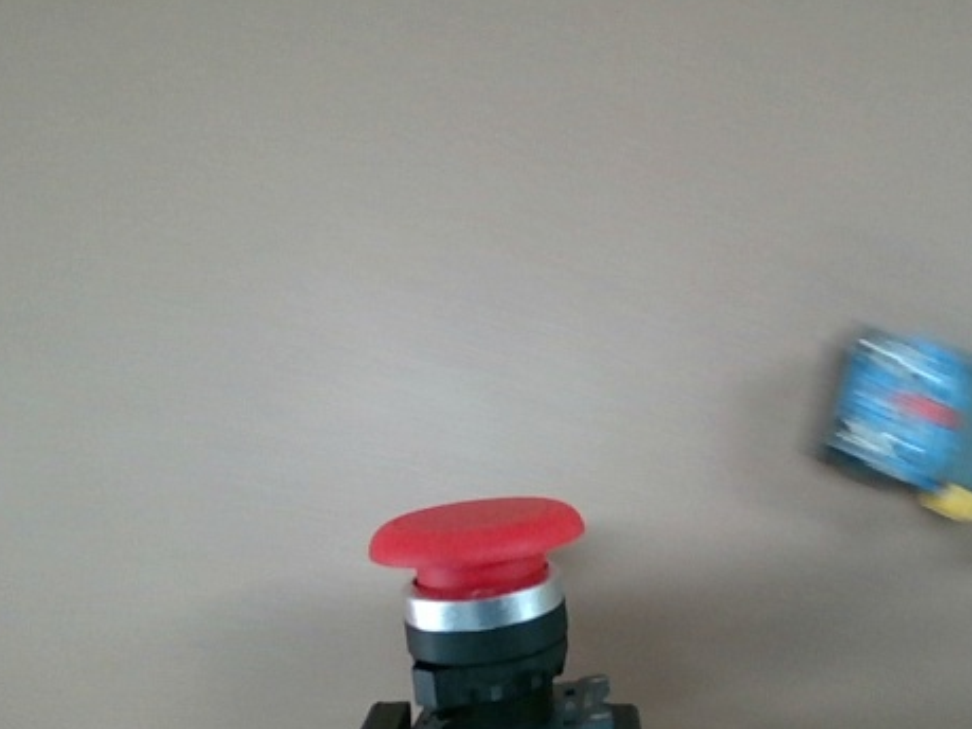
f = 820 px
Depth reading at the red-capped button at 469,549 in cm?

The red-capped button at 469,549 lies at roughly 14.4 centimetres from the camera.

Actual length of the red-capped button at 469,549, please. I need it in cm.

Measured end to end, the red-capped button at 469,549 is approximately 3.8 centimetres.

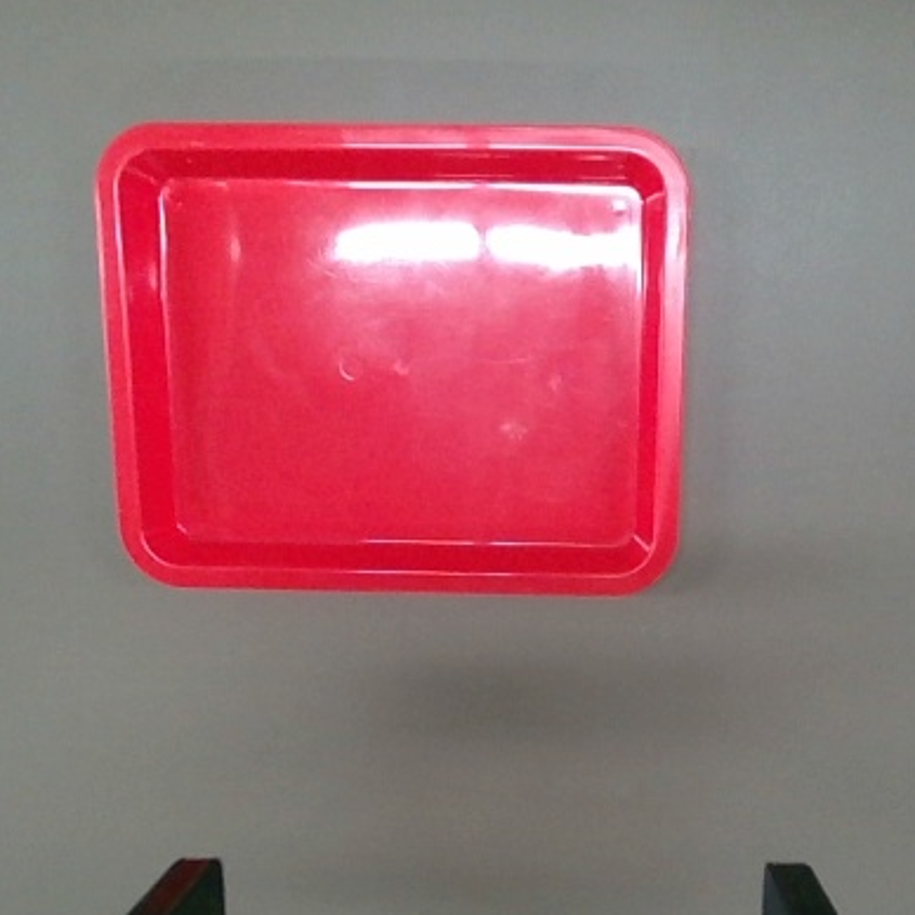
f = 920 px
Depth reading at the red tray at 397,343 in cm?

The red tray at 397,343 lies at roughly 54.8 centimetres from the camera.

